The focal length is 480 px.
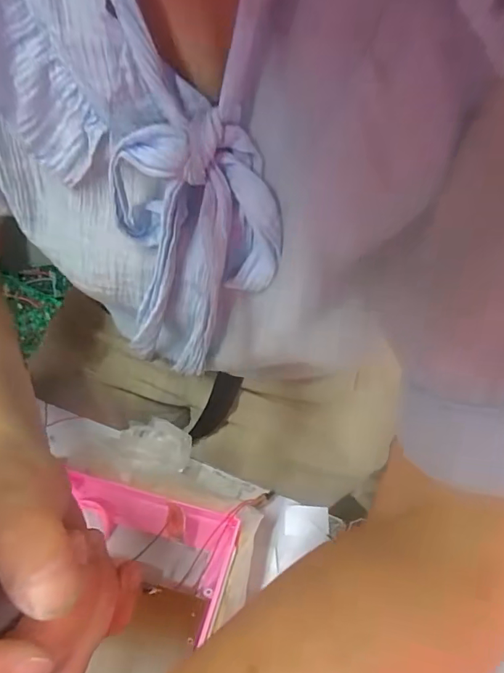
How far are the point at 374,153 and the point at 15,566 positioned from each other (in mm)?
172

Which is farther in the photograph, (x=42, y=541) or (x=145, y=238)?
(x=145, y=238)

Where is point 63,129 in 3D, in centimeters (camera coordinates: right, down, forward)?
(-8.6, -8.7, 24.4)

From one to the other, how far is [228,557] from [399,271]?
178 millimetres

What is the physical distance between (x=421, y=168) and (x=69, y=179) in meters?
0.17

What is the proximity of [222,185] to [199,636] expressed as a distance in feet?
0.73

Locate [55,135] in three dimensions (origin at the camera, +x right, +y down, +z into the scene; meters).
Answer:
(-0.090, -0.086, 0.247)

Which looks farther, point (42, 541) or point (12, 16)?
point (12, 16)

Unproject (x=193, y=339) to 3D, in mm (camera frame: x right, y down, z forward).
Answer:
(-38, 8, 319)

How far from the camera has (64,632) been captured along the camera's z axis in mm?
133

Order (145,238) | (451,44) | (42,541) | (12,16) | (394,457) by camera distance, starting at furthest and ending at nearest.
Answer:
1. (145,238)
2. (12,16)
3. (394,457)
4. (451,44)
5. (42,541)

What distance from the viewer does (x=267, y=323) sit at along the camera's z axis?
0.26 m

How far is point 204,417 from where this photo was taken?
0.42 metres

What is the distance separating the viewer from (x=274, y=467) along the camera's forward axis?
0.42 meters

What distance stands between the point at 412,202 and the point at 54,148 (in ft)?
0.56

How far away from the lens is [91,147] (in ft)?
0.81

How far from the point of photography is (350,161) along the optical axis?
7.39 inches

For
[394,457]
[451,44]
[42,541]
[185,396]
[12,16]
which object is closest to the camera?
[42,541]

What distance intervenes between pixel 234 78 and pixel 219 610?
244 millimetres

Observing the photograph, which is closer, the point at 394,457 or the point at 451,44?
the point at 451,44

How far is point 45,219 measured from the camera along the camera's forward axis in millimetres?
300

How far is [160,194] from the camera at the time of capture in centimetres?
25.8

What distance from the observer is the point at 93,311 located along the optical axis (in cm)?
46.9
